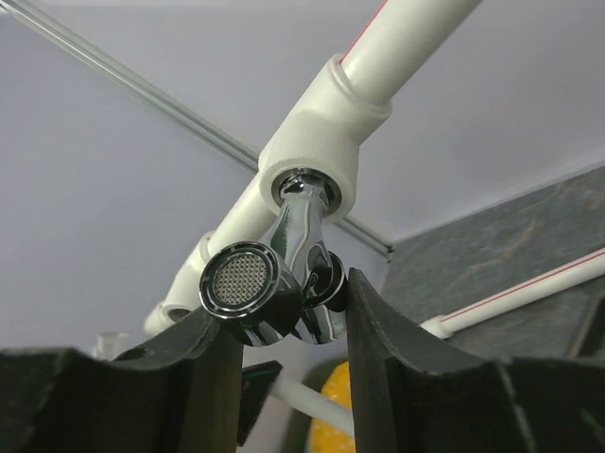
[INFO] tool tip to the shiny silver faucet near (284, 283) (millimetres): 55
